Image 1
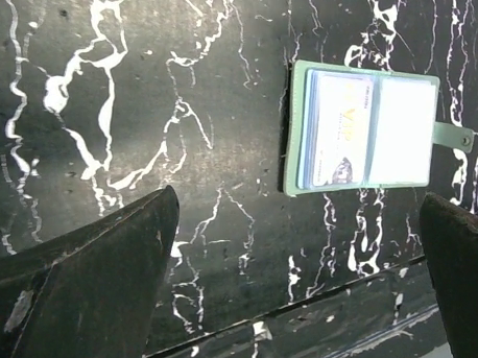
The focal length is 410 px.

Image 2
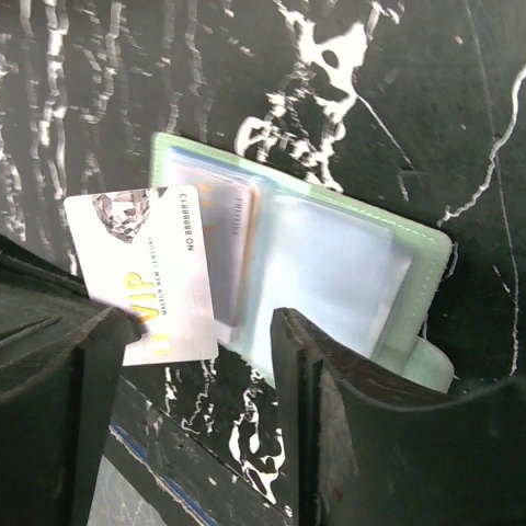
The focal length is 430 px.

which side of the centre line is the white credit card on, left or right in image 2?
left
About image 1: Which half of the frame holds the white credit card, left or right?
right
